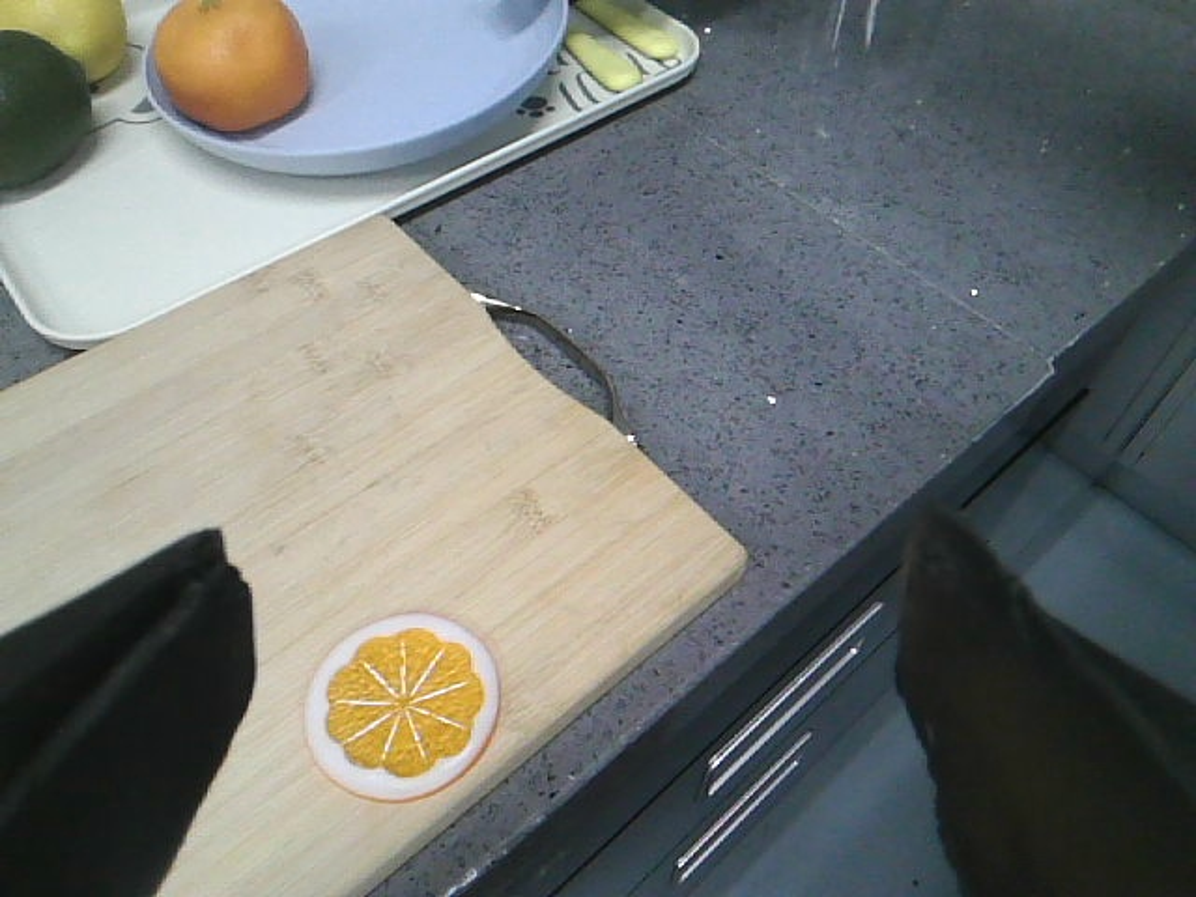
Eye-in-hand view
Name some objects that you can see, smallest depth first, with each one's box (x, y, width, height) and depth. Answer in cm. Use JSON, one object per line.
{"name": "orange slice coaster", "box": [305, 613, 194, 189], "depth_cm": 28.0}
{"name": "orange fruit", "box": [327, 628, 157, 149], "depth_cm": 28.1}
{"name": "wooden cutting board", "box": [0, 219, 746, 678], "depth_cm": 34.8}
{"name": "yellow-green fruit", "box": [0, 30, 92, 159], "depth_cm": 43.2}
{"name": "orange fruit", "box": [153, 0, 157, 133], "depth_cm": 44.3}
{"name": "white tray", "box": [0, 0, 699, 348], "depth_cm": 44.3}
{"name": "light blue plate", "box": [146, 0, 422, 176], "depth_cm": 52.2}

